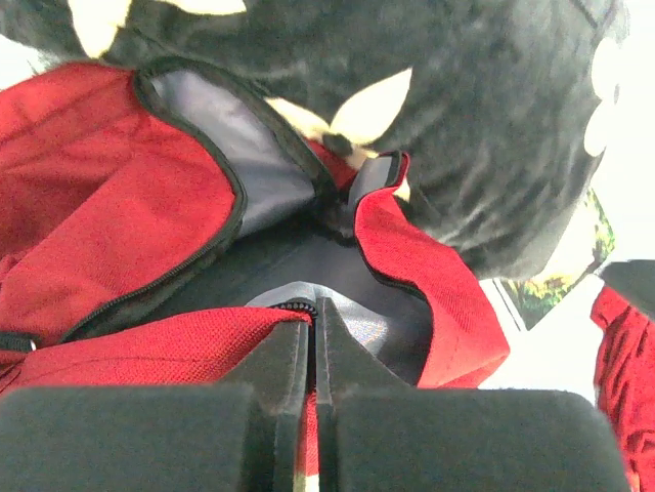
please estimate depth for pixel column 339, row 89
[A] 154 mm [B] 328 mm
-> B
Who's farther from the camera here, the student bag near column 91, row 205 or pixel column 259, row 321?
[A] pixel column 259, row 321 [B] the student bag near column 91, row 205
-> B
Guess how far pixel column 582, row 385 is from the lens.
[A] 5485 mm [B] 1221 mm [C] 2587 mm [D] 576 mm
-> D
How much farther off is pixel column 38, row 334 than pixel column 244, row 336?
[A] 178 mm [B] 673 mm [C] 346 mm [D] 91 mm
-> A
